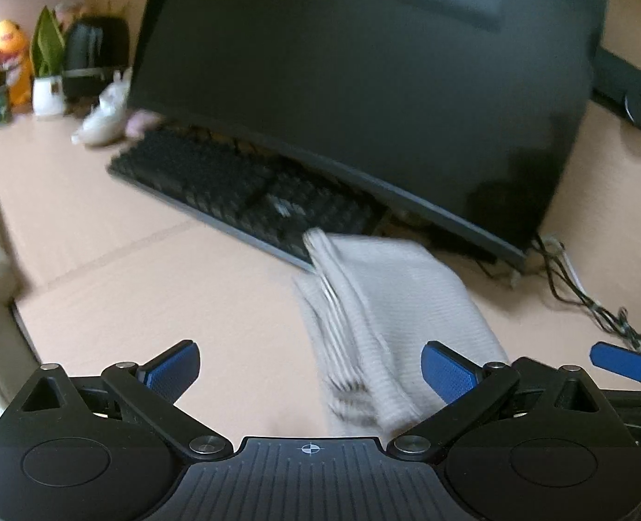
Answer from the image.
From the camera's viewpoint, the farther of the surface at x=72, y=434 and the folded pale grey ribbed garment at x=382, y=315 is the folded pale grey ribbed garment at x=382, y=315.
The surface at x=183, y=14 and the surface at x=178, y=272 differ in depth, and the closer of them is the surface at x=178, y=272.
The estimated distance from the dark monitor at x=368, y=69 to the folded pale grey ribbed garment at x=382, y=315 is 254 mm.
